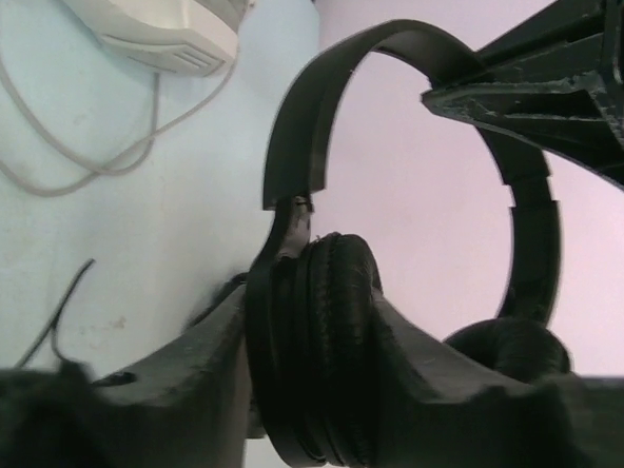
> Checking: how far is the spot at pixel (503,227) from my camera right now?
About 69.9 cm
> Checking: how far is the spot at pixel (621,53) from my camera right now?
About 15.5 cm
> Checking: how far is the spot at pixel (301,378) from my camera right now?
About 10.8 cm
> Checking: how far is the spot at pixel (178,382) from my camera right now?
About 7.1 cm
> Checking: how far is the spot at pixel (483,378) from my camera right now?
About 7.2 cm
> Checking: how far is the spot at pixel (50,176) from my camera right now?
About 31.6 cm
